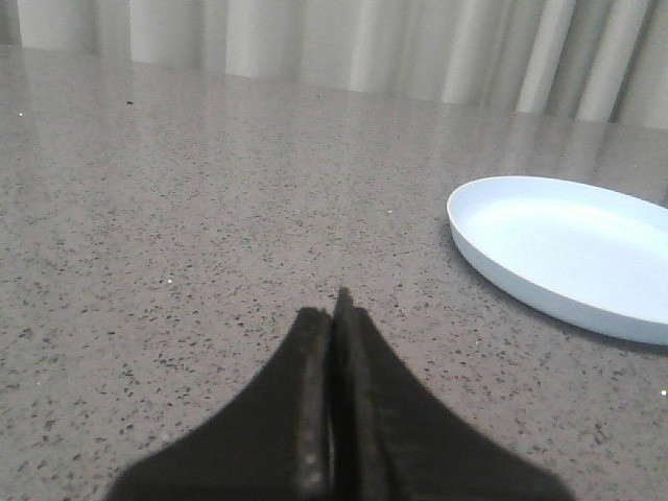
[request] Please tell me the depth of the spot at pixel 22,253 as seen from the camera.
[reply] 10.5 in
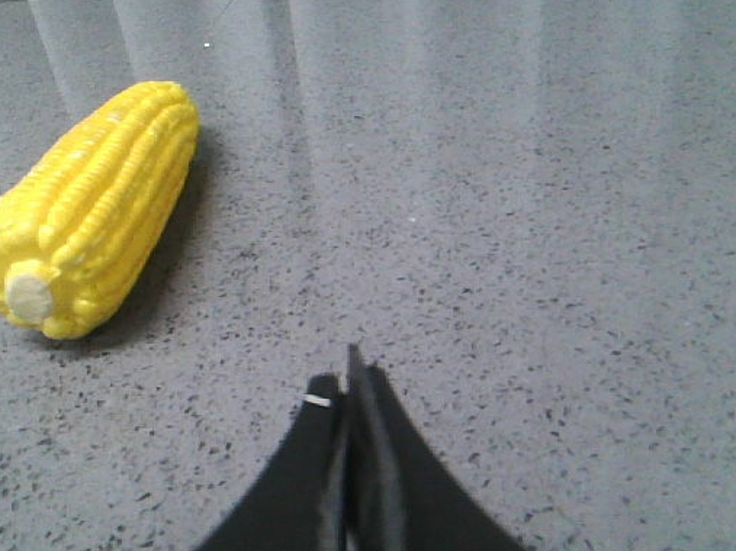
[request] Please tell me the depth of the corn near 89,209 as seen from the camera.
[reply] 8.8 in
